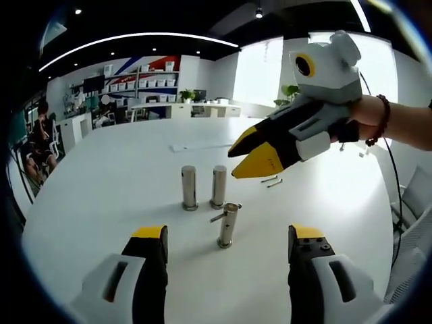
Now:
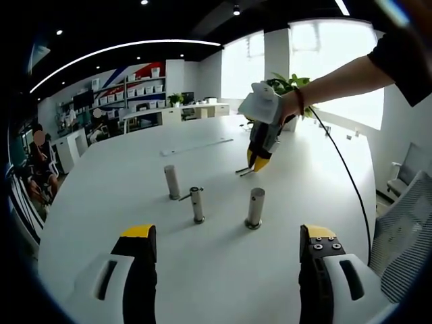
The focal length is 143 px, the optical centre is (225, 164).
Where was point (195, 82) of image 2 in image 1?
[208, 80]
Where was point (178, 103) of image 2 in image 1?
[189, 100]
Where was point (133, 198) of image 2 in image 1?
[134, 200]
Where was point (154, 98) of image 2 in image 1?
[165, 92]
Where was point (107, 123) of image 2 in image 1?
[115, 111]
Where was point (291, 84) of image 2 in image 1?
hidden
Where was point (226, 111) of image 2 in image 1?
[237, 114]
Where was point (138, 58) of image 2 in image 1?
[154, 49]
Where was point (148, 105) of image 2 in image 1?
[158, 98]
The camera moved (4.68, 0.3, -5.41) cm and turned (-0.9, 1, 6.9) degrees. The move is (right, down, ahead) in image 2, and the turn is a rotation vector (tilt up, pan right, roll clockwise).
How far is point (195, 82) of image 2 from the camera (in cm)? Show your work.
In image 1: (208, 80)
Lens distortion: too large to triangulate
Depth ≈ 501.3 cm
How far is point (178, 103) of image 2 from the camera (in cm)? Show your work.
In image 1: (189, 100)
Lens distortion: too large to triangulate
Depth ≈ 301.3 cm
